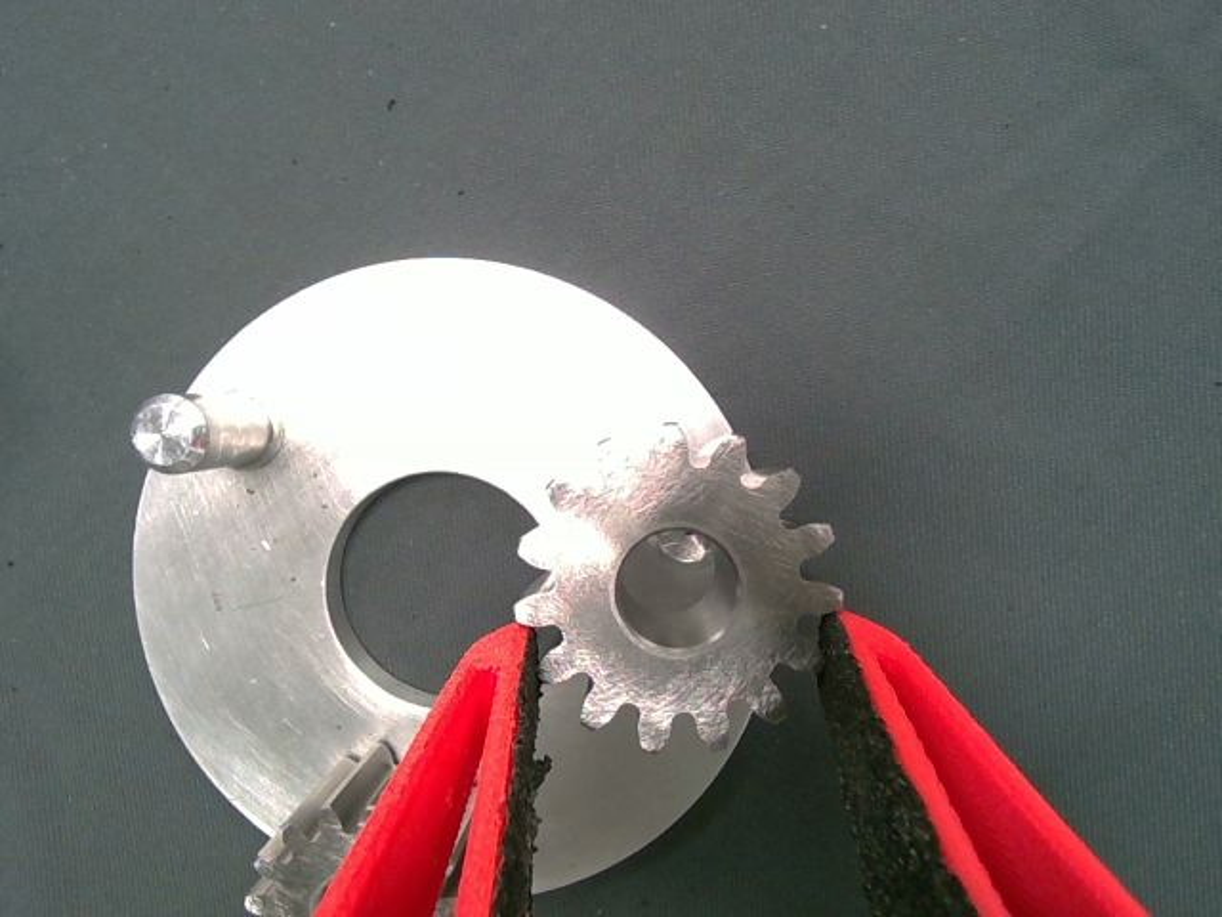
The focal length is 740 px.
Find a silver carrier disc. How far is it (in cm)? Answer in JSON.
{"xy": [493, 373], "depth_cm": 14.9}
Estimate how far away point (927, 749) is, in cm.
7.7
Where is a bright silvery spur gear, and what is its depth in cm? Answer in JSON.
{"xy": [701, 625], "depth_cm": 9.5}
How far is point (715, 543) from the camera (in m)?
0.092
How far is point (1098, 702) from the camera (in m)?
0.153
